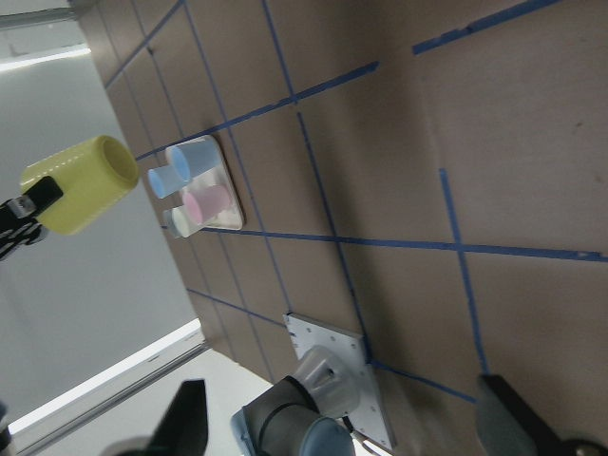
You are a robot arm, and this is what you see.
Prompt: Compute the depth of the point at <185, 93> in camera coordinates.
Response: 97.1 centimeters.

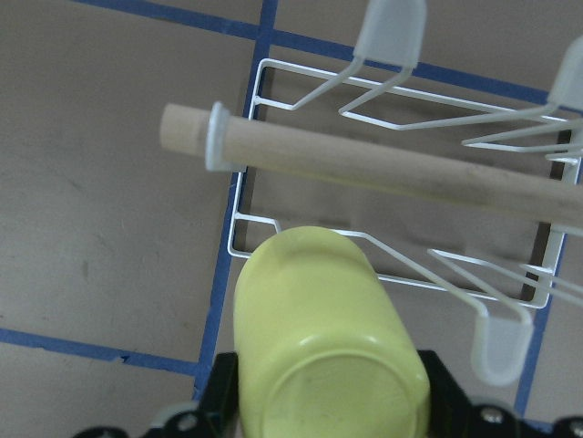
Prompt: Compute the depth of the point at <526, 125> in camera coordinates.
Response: 29.9 centimeters.

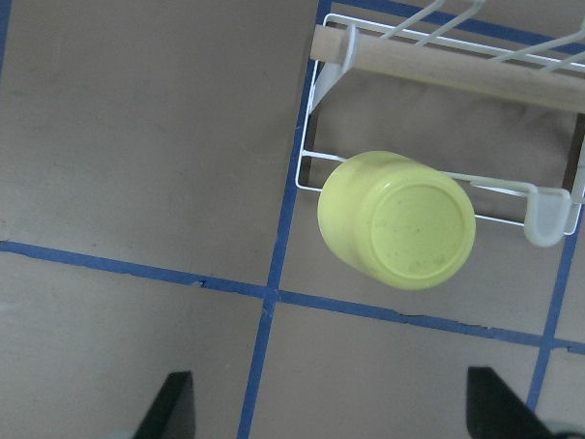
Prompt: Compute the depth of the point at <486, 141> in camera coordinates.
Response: 36.1 centimeters.

